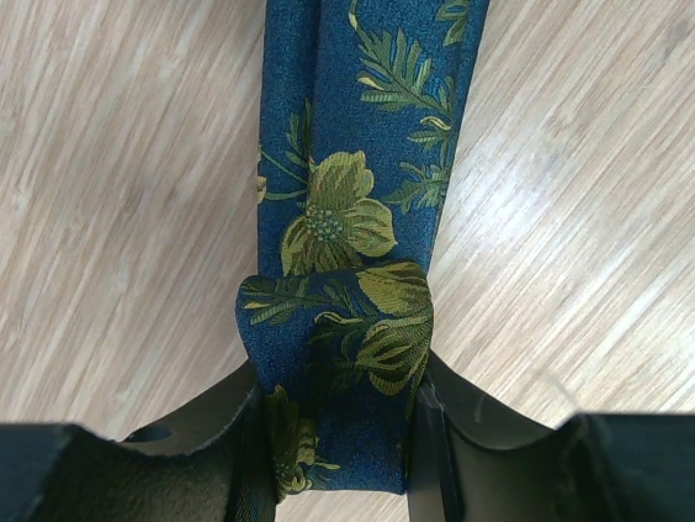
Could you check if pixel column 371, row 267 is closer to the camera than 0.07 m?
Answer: Nope.
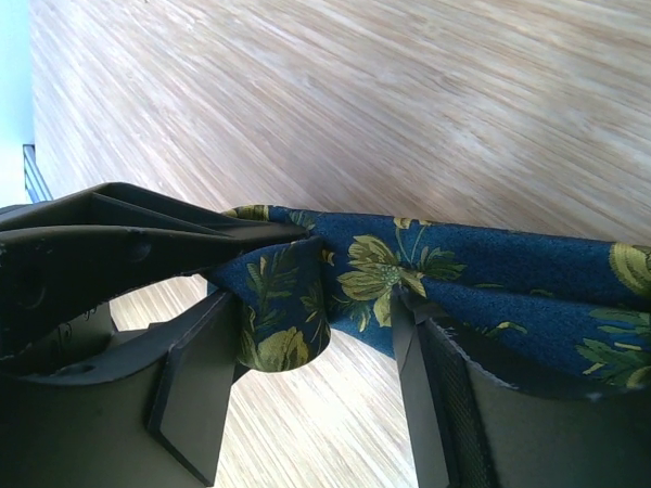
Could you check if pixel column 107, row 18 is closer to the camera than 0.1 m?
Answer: Nope.
